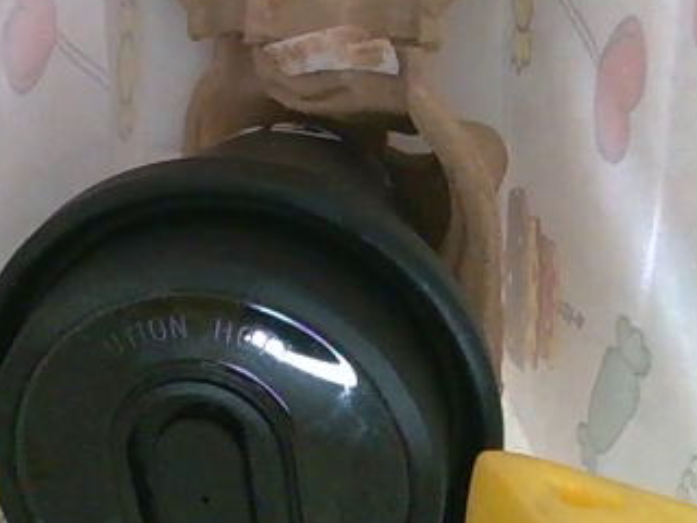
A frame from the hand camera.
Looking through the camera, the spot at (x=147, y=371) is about 102 mm away.
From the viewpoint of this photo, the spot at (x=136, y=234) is 112 mm away.
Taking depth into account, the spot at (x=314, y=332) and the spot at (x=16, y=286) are 45 mm apart.
